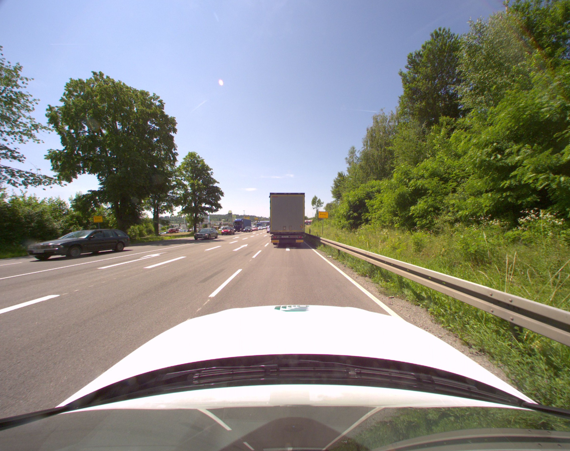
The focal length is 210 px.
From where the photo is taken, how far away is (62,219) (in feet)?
73.2

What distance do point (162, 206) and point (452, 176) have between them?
47.9m

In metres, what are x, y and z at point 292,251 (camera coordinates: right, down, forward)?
(0.24, 1.68, 13.33)

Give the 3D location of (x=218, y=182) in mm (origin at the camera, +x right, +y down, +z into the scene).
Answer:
(-15430, -9139, 46901)

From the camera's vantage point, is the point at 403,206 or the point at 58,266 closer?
the point at 58,266

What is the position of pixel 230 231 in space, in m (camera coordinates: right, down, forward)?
(-11.02, 1.28, 40.16)

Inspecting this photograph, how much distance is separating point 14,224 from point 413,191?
29385 mm

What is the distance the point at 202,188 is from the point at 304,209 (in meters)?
34.3

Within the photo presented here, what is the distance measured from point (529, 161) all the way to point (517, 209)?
8.70 feet

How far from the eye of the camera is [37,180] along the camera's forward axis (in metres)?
17.0

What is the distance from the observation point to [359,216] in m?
20.8

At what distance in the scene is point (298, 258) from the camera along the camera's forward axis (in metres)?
10.4

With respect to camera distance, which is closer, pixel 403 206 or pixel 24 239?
pixel 403 206

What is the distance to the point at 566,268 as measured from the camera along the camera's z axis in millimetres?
4346

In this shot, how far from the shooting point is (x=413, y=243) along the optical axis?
8686 mm

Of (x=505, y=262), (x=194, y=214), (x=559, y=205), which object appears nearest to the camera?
(x=505, y=262)

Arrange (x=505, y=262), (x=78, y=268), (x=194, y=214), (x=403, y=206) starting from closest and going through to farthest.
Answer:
(x=505, y=262)
(x=78, y=268)
(x=403, y=206)
(x=194, y=214)

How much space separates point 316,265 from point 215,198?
40837mm

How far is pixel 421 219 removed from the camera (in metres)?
11.6

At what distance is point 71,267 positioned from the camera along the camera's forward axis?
27.5 feet

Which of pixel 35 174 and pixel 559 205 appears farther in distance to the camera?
pixel 35 174

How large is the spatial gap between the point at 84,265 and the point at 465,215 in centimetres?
1511

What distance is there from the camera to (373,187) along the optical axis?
854 inches
